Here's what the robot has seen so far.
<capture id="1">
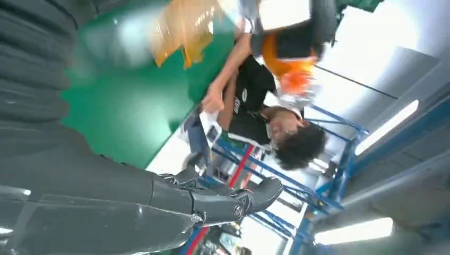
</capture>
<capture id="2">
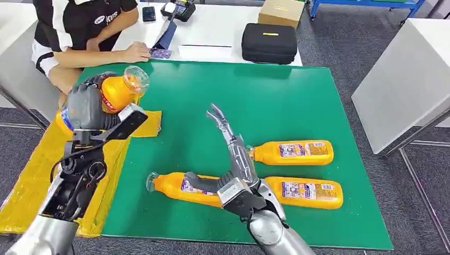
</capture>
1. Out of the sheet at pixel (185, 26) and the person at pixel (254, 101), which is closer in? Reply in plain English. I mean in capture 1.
The sheet is the nearer one.
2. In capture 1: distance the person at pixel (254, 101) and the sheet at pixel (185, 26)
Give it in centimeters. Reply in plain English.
Straight line: 62.7 centimeters.
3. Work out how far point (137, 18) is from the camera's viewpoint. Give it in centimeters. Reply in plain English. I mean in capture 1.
44.0 centimeters.
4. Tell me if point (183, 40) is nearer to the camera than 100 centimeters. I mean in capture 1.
Yes.
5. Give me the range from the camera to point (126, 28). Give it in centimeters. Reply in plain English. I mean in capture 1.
The depth is 43.2 centimeters.
